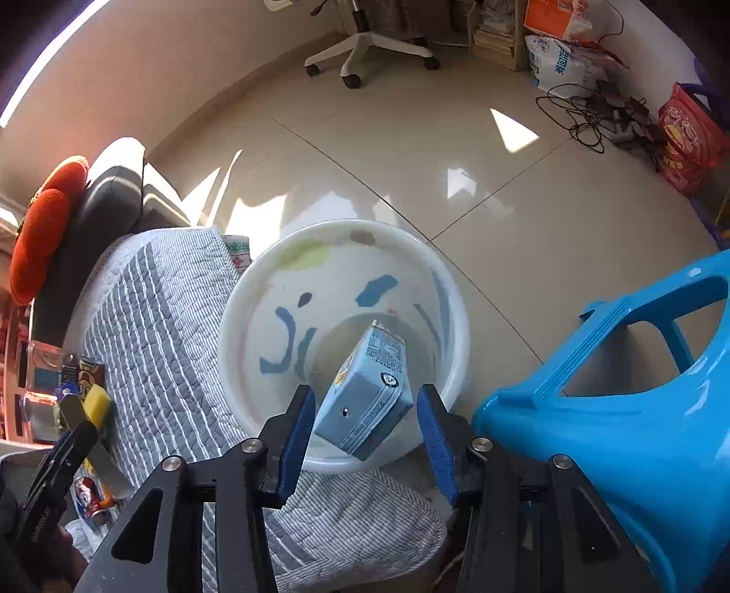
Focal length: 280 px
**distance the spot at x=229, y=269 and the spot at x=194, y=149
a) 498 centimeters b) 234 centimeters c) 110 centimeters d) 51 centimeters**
c) 110 centimeters

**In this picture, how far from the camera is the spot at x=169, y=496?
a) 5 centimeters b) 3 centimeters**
a) 5 centimeters

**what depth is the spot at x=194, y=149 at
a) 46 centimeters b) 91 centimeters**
b) 91 centimeters

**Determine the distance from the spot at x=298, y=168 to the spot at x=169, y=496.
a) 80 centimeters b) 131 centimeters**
a) 80 centimeters

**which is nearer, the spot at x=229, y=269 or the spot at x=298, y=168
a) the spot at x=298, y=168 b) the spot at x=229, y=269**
b) the spot at x=229, y=269

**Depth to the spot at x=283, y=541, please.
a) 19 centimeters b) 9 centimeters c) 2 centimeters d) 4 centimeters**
a) 19 centimeters

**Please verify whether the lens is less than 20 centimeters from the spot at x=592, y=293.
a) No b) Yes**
a) No

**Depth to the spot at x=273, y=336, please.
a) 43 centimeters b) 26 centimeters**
b) 26 centimeters

